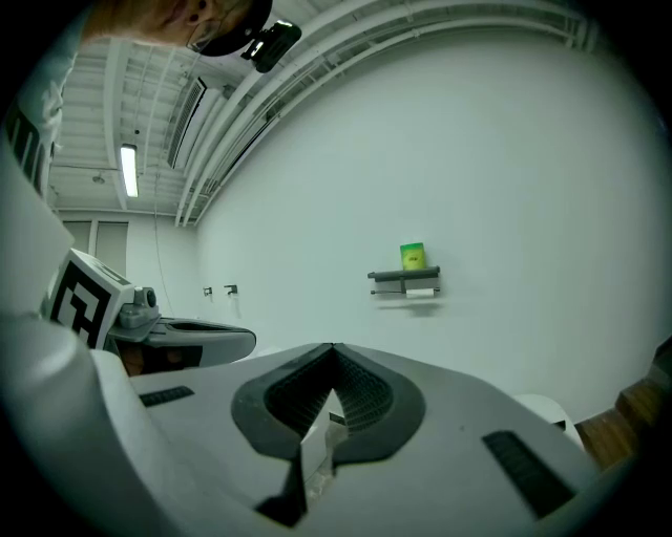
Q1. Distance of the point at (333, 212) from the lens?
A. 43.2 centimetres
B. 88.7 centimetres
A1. B.

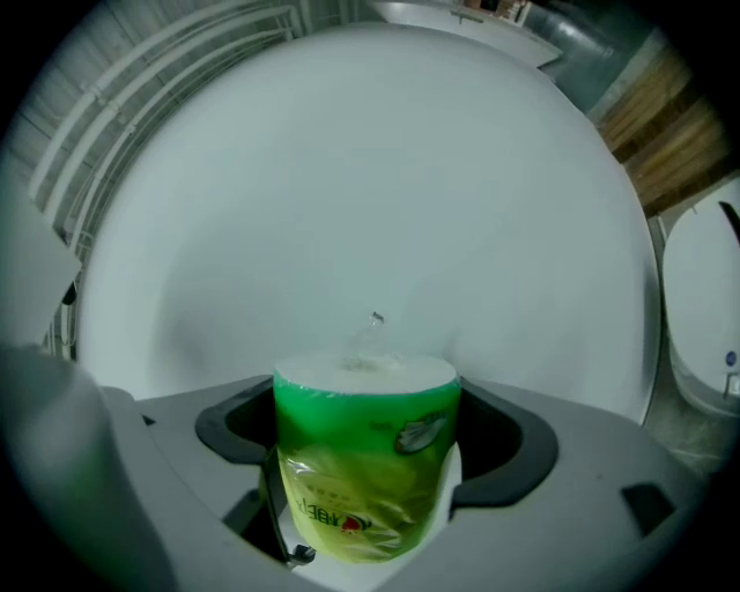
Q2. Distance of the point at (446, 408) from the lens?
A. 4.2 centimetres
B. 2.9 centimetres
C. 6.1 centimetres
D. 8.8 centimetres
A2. C.

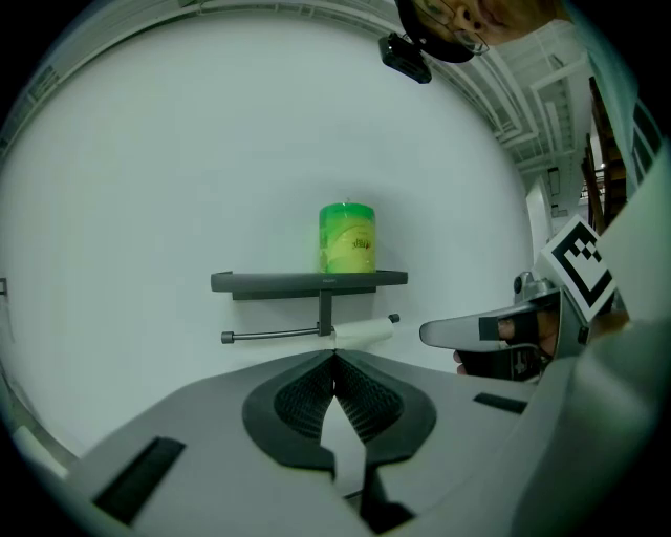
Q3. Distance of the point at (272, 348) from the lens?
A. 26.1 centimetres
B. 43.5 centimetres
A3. A.

